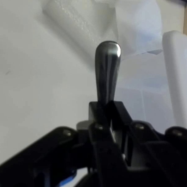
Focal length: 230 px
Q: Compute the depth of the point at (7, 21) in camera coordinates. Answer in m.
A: around 0.265 m
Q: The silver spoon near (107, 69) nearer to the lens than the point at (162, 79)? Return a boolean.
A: true
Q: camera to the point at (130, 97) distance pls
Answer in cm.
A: around 40.7 cm
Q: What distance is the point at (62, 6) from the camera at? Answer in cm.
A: around 30.4 cm
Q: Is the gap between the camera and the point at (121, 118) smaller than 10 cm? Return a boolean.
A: false
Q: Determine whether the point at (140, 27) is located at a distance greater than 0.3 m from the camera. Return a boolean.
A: true
